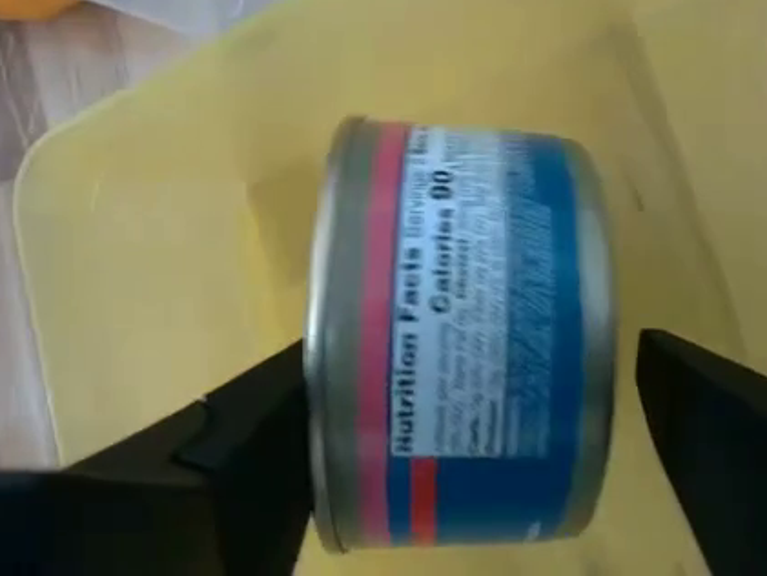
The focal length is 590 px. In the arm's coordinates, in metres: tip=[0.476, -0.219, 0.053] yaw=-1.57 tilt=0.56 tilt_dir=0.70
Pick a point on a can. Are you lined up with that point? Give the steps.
Can: at (461, 349)
Spot straight below the gripper: (492, 351)
Error right in the image ≈ 0.005 m, after correcting for the viewing angle (in raw pixels, the point is left of the landing spot)
Error up in the image ≈ 0.004 m
Image right, in the arm's axes = (cos(yaw), sin(yaw)) = (cos(-1.57), sin(-1.57)) = (0.001, -1.000)
Image up, in the arm's axes = (-sin(yaw), cos(yaw)) = (1.000, 0.001)
Move = error right · image right + error up · image up = 0.005 · (0.001, -1.000) + 0.004 · (1.000, 0.001) = (0.004, -0.005) m
New position = tip + move = (0.476, -0.219) + (0.004, -0.005) = (0.480, -0.224) m
Length of the move = √(0.004² + (-0.005)²) = 0.006 m
Lined up (within 0.02 m)? 0.006 < 0.02, so yes
